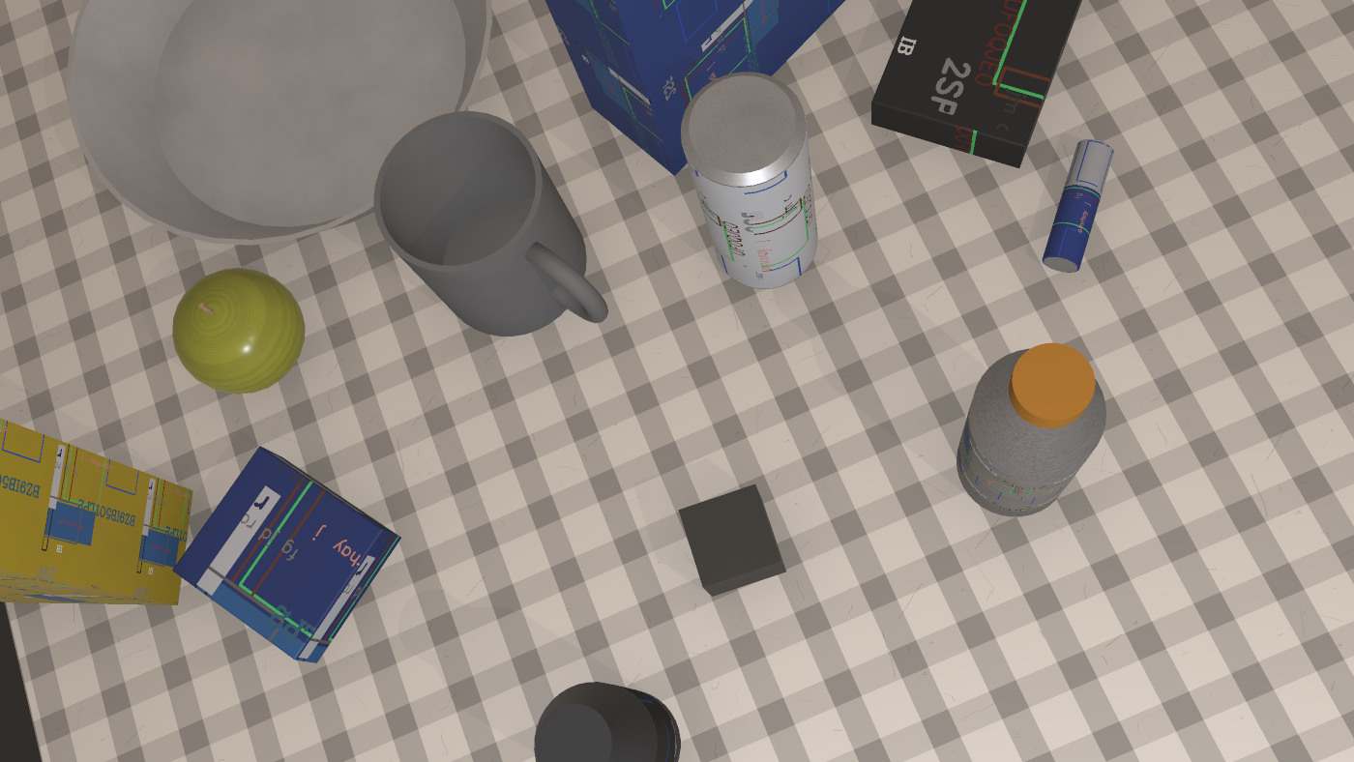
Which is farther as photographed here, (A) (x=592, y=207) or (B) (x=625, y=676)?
(A) (x=592, y=207)

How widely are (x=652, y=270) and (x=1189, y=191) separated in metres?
0.272

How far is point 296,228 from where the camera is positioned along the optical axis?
0.686m

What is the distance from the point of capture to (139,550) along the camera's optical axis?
621 millimetres

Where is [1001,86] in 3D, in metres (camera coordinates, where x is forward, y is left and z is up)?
(0.640, -0.162, 0.147)

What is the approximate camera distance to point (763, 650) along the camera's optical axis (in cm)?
60.8

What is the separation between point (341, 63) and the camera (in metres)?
0.726

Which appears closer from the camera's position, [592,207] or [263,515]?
[263,515]

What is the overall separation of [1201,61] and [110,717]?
0.645 metres

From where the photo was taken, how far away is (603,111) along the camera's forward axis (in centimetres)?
68.7

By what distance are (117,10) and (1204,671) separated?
2.184 feet

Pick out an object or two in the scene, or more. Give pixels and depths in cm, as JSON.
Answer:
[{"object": "mug", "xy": [475, 211], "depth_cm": 68.8}, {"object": "battery", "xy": [1077, 206], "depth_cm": 62.6}]

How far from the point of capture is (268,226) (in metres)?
0.701

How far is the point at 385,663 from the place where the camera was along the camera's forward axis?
24.89 inches

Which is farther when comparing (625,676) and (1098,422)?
(625,676)

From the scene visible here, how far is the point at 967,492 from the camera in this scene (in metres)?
0.613

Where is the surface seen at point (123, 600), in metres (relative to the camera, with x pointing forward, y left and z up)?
(0.641, 0.277, -0.110)

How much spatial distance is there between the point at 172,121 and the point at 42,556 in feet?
0.949
